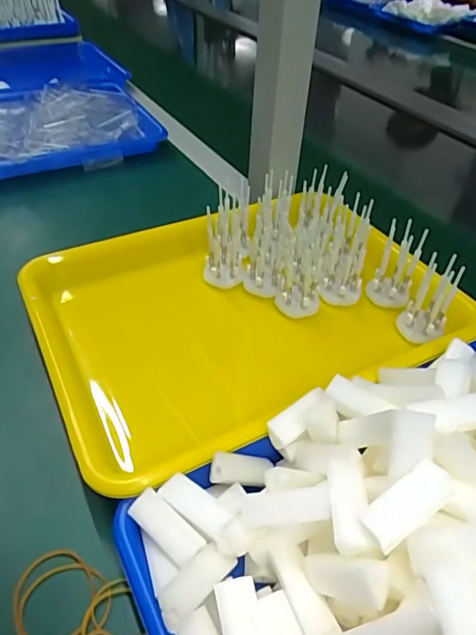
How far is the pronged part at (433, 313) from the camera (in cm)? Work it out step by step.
Edge pixels: (456, 255), (406, 340)
Actual span ≈ 7.9 cm
Span in pixels = √((456 - 406)² + (340 - 255)²) = 99 px
Focal length ≈ 480 px
Distance = focal length · actual span / span in pixels = 480 · 7.9 / 99 = 38.3 cm
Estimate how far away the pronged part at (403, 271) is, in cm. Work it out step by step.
Edge pixels: (409, 218), (383, 308)
Actual span ≈ 8.2 cm
Span in pixels = √((409 - 383)² + (308 - 218)²) = 94 px
Distance = focal length · actual span / span in pixels = 480 · 8.2 / 94 = 41.9 cm
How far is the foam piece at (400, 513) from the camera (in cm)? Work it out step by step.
Edge pixels: (372, 534), (445, 471)
Actual span ≈ 4.6 cm
Span in pixels = √((445 - 372)² + (534 - 471)²) = 96 px
Distance = focal length · actual span / span in pixels = 480 · 4.6 / 96 = 23.0 cm
